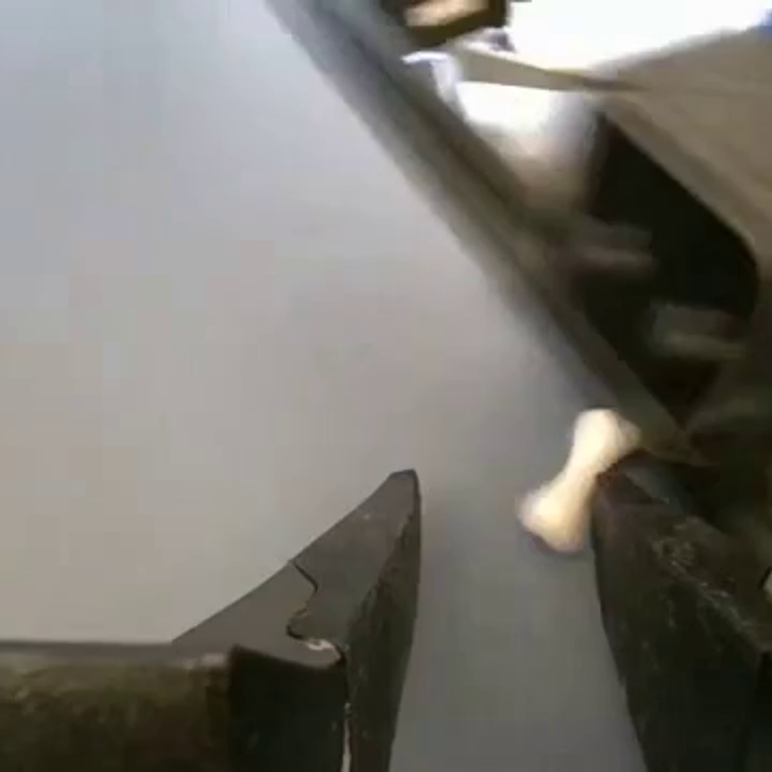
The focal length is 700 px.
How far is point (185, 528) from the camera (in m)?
0.115
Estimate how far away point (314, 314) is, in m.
0.138
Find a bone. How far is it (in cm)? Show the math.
Pixel: (556, 511)
Edges: (542, 541), (623, 418)
Size in pixels = √((623 − 542)² + (541 − 418)²) = 147 px
True size ≈ 2.4 cm
Distance = focal length × true size / size in pixels = 700 × 2.4 / 147 = 11.4 cm
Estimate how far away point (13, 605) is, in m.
0.110
